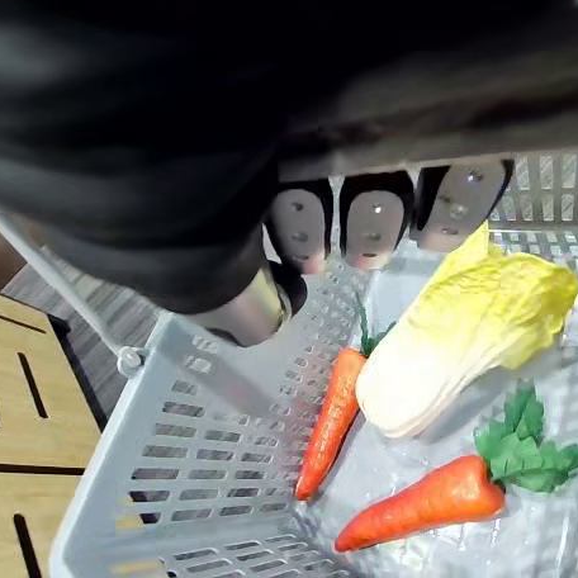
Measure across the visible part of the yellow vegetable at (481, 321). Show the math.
Physical size: about 15.8 cm
Opposite edges: (393, 436), (533, 256)
Size in the image = sqrt((533 - 393)^2 + (436 - 256)^2) = 228 px
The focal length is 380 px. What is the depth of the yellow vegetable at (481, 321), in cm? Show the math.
Depth = focal length * physical size / size in the image = 380 * 15.8 / 228 = 26.3 cm
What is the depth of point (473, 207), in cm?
9.1
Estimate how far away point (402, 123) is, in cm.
6.0
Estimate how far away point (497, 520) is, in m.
0.25
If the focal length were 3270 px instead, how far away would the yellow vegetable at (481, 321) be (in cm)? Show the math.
Depth = focal length * physical size / size in the image = 3270 * 15.8 / 228 = 226.6 cm
